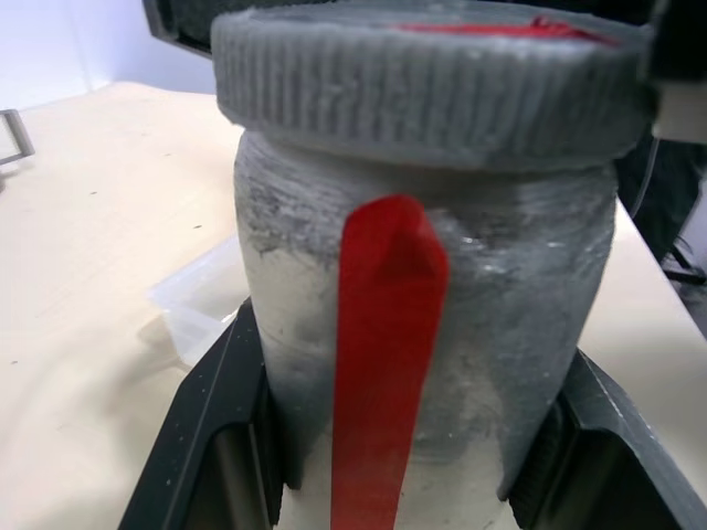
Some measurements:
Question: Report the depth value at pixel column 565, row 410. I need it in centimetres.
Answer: Close to 6.1cm.

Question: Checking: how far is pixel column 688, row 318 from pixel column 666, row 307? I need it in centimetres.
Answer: About 1.4cm apart.

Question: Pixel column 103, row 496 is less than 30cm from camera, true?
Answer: yes

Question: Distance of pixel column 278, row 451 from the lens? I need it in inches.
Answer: Roughly 2.7in.

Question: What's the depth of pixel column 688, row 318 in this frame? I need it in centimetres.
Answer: Its depth is about 28.1cm.

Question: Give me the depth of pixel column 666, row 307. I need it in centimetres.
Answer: It's 29.0cm away.

